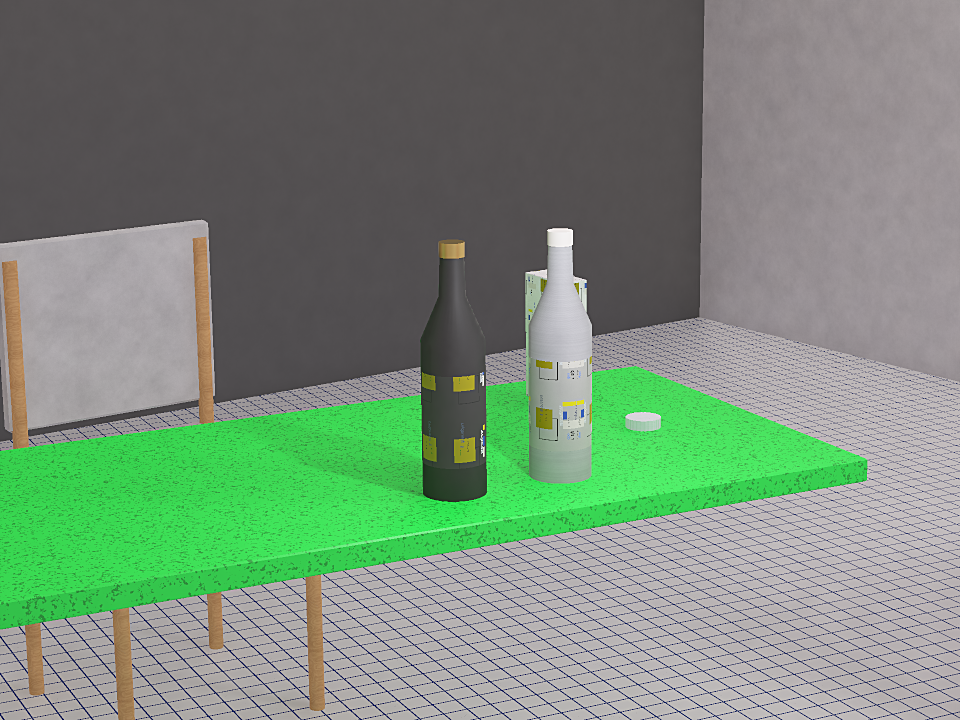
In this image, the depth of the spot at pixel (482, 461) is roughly 2.39 m.
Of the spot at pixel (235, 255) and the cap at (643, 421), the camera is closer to the cap at (643, 421).
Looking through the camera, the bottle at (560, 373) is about 2.42 m away.
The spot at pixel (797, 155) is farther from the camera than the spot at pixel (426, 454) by 4.06 m.
